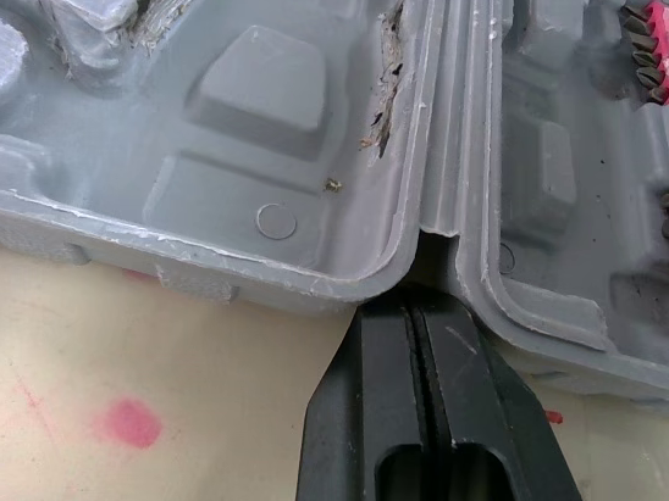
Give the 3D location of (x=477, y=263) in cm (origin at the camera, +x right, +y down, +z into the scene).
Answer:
(2.5, 0.3, 8.3)

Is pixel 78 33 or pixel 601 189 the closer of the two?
pixel 78 33

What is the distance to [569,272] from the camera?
0.115m

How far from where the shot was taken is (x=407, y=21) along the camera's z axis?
0.377 ft

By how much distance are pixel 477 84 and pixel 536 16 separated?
0.050m

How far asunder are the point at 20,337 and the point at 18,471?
0.074 feet

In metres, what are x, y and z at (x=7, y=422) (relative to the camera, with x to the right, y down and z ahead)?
(-0.056, 0.030, 0.086)

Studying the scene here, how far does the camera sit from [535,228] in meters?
0.113

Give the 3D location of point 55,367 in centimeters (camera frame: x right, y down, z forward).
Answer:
(-5.0, 2.1, 8.8)

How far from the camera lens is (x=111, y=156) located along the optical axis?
0.099 m

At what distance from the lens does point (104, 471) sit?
0.286 feet

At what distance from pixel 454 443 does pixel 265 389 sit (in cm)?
4.6

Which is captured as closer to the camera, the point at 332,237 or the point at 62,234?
the point at 62,234

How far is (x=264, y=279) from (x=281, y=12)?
0.081 m

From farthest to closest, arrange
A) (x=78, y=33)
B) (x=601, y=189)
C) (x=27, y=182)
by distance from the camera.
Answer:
(x=601, y=189), (x=78, y=33), (x=27, y=182)

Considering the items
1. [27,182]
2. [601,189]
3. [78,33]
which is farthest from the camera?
[601,189]

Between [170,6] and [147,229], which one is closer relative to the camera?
[147,229]

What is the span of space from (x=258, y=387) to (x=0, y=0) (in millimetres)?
89

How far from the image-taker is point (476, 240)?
8.5 centimetres

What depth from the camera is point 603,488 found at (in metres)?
0.102

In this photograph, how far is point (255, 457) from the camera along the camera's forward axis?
90 millimetres

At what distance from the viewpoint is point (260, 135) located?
107 millimetres

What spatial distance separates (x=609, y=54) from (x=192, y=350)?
147 mm
